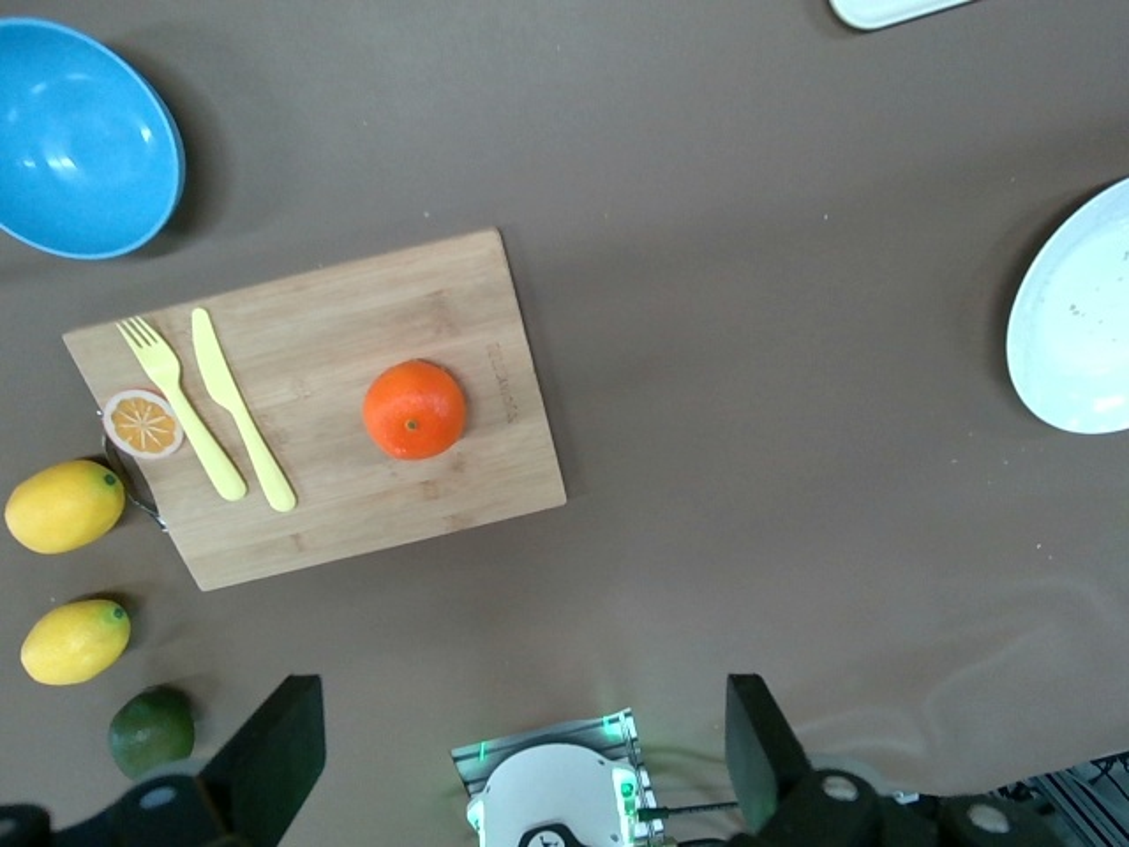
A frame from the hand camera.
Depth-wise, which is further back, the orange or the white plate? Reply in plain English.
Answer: The white plate sits farther back.
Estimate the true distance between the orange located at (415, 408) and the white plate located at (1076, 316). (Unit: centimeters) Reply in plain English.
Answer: Close to 56.5 cm.
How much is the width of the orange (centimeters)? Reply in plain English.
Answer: 7.6 cm
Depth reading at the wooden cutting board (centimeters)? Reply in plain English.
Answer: Approximately 51.7 cm.
